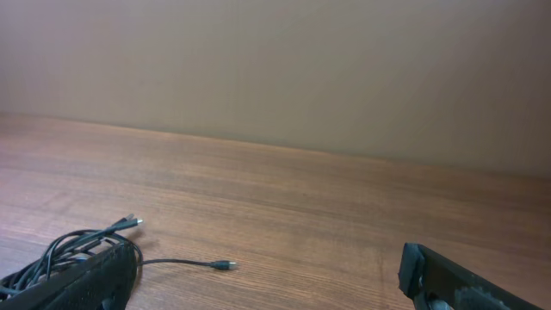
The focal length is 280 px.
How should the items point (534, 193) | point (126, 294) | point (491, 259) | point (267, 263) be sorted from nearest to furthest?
point (126, 294) → point (267, 263) → point (491, 259) → point (534, 193)

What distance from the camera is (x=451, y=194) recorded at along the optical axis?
491mm

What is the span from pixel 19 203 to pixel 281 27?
1.729ft

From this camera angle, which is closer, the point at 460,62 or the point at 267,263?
the point at 267,263

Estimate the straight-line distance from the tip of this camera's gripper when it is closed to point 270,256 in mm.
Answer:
262

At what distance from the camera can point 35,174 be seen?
1.585 feet

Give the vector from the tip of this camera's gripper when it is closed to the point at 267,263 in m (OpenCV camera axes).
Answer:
(-0.006, 0.094, 0.236)

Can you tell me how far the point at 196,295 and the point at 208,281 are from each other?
21mm

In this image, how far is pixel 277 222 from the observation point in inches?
15.71

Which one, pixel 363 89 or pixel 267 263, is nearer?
pixel 267 263

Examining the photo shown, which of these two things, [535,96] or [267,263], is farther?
[535,96]

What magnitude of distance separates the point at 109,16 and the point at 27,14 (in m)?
0.208

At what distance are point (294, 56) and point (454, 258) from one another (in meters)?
0.437

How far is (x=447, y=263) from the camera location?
77mm

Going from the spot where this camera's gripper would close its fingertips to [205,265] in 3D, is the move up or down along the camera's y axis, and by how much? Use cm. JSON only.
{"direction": "down", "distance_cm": 9.4}

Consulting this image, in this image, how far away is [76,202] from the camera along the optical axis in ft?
1.364

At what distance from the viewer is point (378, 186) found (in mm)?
503

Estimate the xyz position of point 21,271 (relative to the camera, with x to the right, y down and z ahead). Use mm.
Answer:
(-251, 117, 277)

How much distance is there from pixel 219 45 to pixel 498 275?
59.2 centimetres

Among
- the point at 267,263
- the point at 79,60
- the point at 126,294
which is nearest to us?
the point at 126,294

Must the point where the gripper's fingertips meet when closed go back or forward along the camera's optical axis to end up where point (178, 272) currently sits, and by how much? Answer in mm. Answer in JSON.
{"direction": "forward", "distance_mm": 218}

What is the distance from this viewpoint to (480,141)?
572mm

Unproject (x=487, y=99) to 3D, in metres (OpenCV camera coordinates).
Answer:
(0.416, -0.106, 0.535)

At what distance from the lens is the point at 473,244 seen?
375mm

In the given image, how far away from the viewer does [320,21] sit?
0.532 metres

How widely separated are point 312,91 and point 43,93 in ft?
2.276

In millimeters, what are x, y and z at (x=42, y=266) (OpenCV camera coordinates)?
(-234, 114, 281)
